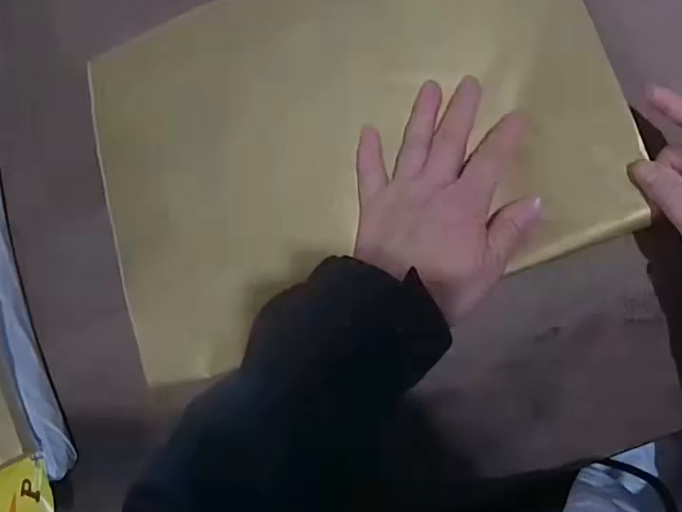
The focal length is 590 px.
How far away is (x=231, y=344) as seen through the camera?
37.6 cm

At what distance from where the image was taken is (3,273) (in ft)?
1.280

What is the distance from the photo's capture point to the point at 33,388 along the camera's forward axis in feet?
1.240

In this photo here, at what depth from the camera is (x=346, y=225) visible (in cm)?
36.5

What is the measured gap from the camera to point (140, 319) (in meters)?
0.389

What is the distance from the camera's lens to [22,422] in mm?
352

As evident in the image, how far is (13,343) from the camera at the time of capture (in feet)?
1.231

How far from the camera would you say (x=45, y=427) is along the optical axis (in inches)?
14.62

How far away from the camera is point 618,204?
323 millimetres
